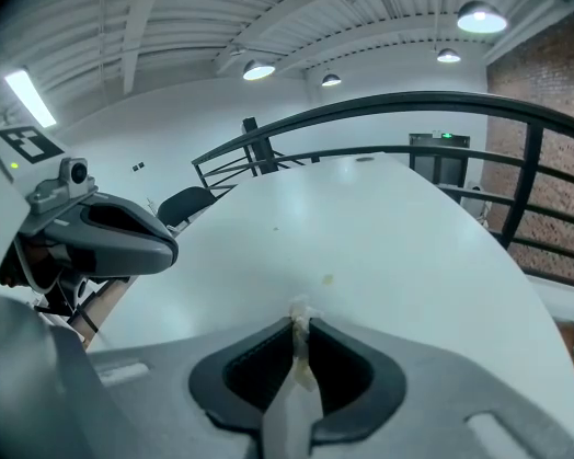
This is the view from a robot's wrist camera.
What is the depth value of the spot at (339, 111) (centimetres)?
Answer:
66.1 centimeters
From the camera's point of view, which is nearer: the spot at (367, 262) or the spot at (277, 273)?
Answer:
the spot at (367, 262)
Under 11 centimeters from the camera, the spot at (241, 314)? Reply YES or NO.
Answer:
NO
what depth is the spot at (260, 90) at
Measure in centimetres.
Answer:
348.8 centimeters
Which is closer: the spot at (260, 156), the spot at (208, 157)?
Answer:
the spot at (208, 157)
